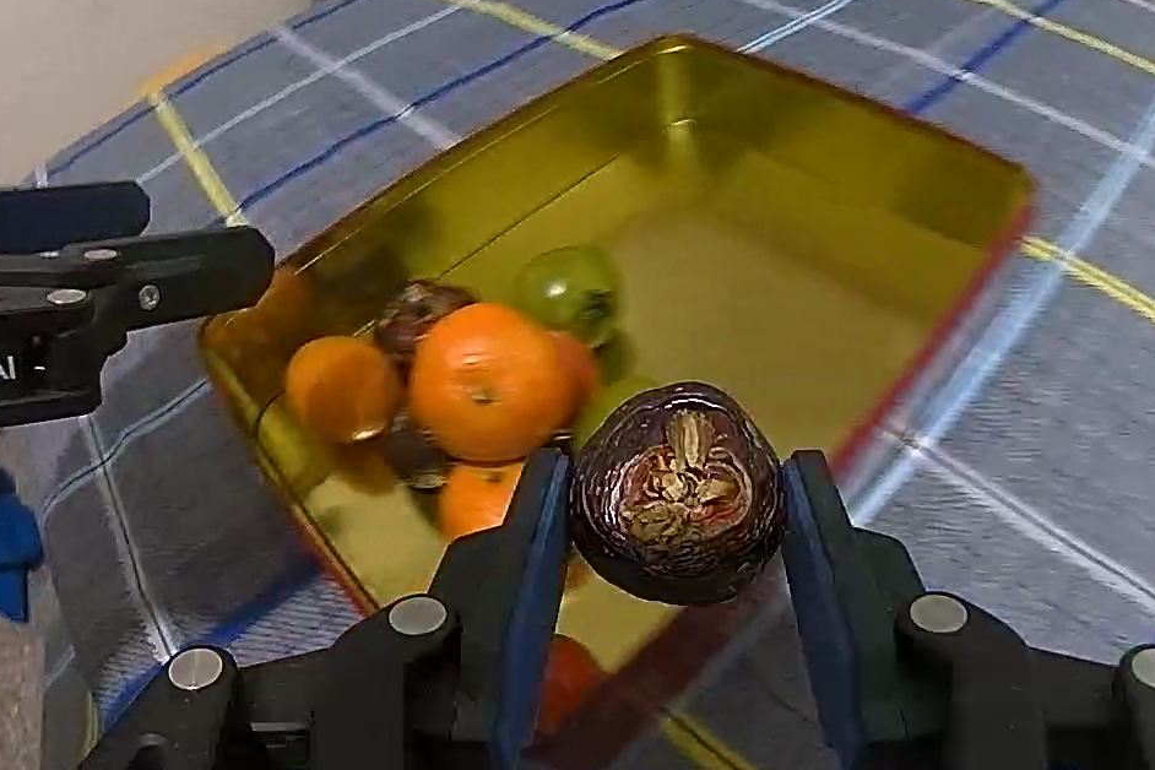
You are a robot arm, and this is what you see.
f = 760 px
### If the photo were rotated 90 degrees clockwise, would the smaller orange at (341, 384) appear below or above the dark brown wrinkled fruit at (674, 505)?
Above.

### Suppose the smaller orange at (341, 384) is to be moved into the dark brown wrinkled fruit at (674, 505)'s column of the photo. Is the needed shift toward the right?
Yes.

